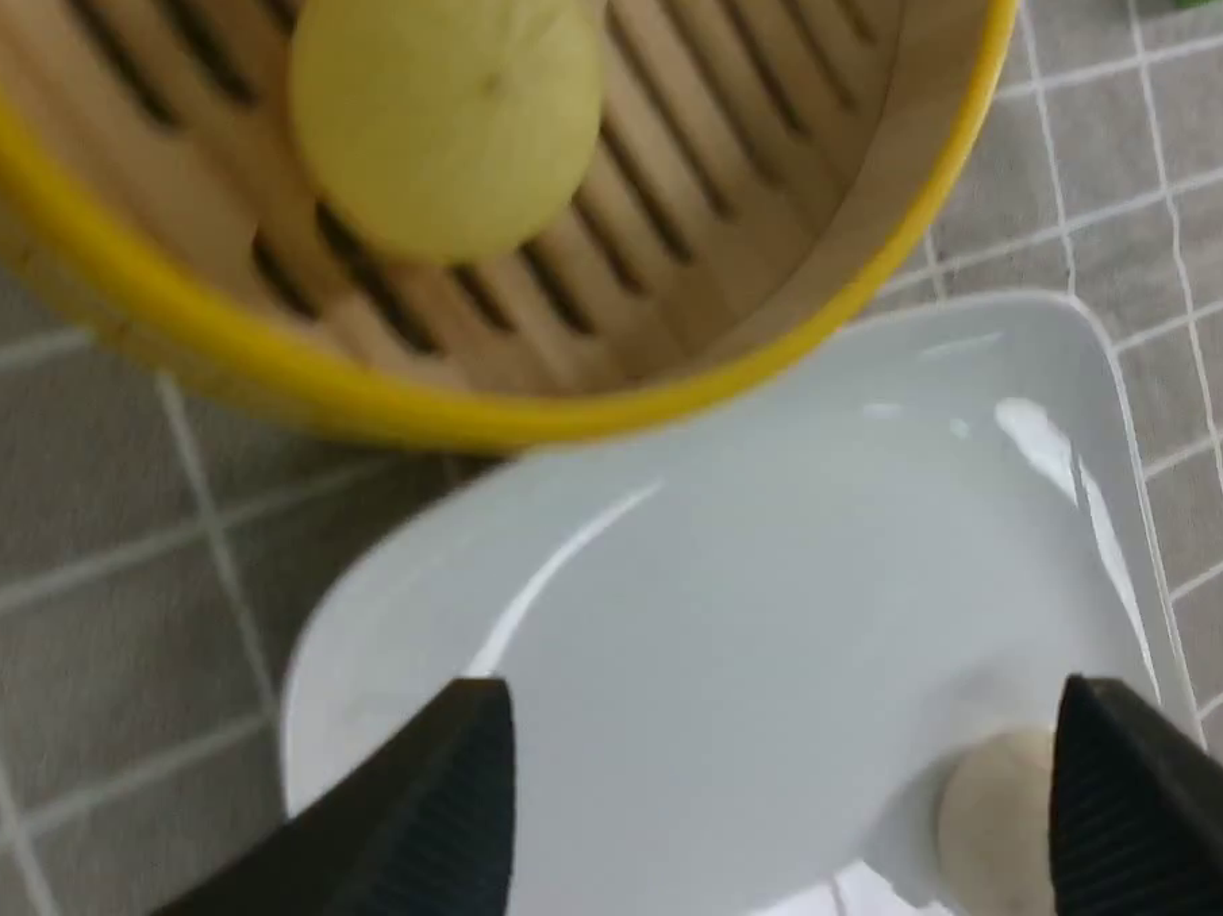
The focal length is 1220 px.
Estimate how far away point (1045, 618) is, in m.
0.359
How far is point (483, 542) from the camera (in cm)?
25.6
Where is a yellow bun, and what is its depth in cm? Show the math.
Location: (447, 39)
Edge pixels: (291, 103), (600, 103)
Size in pixels = 600 - 291 = 309 px
Actual size ≈ 5.5 cm
Distance from the camera = focal length × actual size / size in pixels = 1220 × 5.5 / 309 = 21.7 cm
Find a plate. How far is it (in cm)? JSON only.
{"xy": [779, 593], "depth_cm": 30.1}
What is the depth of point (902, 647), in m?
0.323
